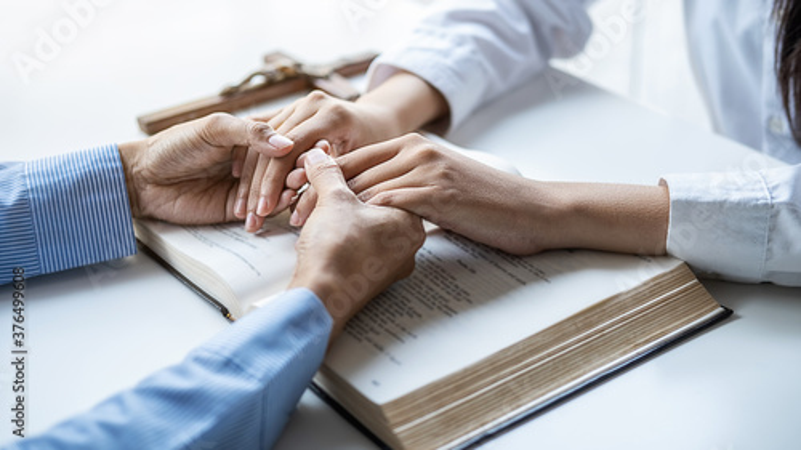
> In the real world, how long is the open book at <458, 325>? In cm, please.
30.0 cm.
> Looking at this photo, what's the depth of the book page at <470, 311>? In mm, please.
649 mm.
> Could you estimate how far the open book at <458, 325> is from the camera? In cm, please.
63.8 cm.
